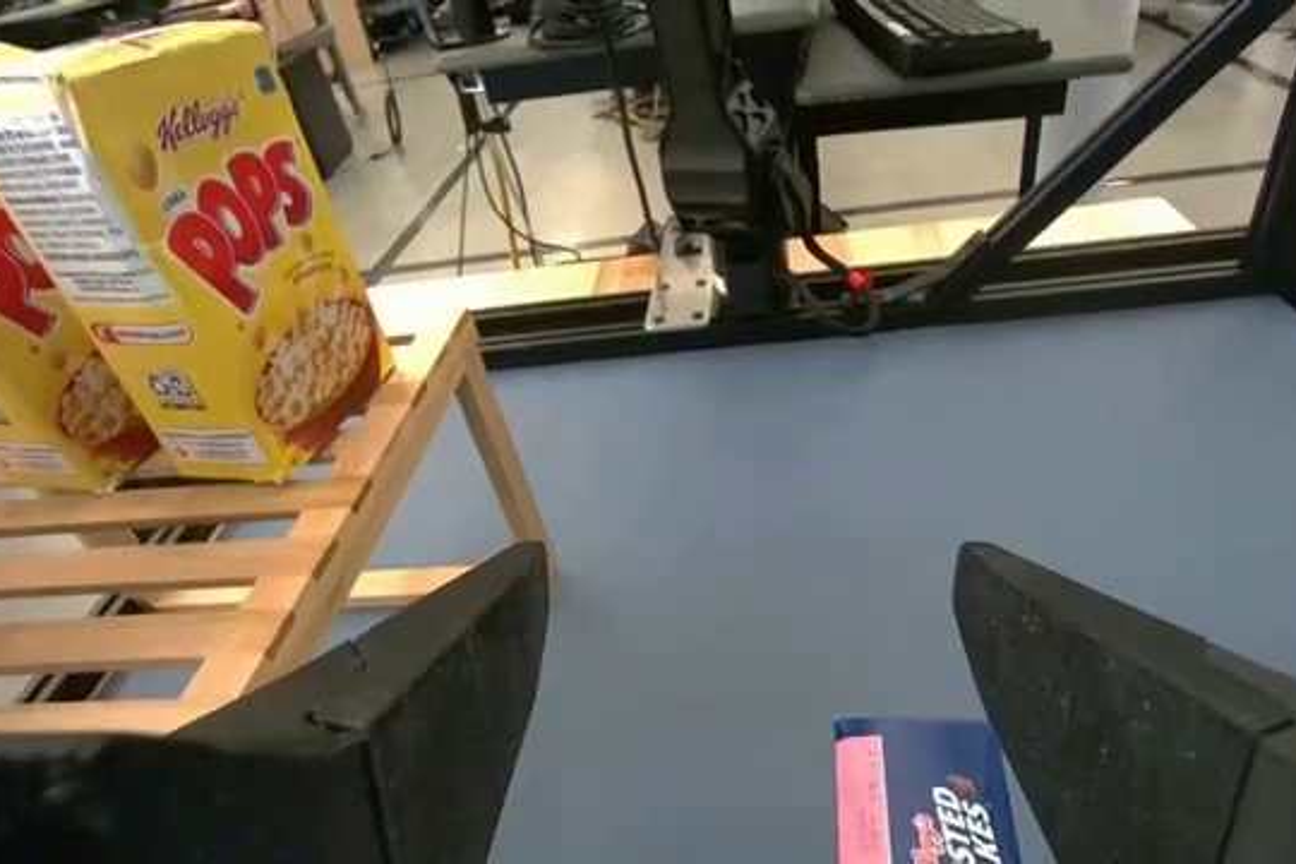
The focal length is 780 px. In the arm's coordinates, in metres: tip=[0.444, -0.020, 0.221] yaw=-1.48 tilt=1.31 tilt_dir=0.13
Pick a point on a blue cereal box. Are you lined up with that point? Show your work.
Blue cereal box: pixel (925, 812)
Spot straight below the gripper: below the picture
Offset right in the picture ≈ 0.031 m
Offset up in the picture ≈ 0.017 m
Picture right, in the arm's axes = (cos(yaw), sin(yaw)) = (cos(-1.48), sin(-1.48)) = (0.091, -0.996)
Picture up, in the arm's axes = (-sin(yaw), cos(yaw)) = (0.996, 0.091)
Move = offset right * picture right + offset up * picture up = 0.031 * (0.091, -0.996) + 0.017 * (0.996, 0.091) = (0.020, -0.029) m
New position = tip + move = (0.444, -0.020) + (0.020, -0.029) = (0.464, -0.049) m
Length of the move = sqrt(0.020^2 + (-0.029)^2) = 0.035 m
Lined up (within 0.02 m)? 0.035 >= 0.02, so no
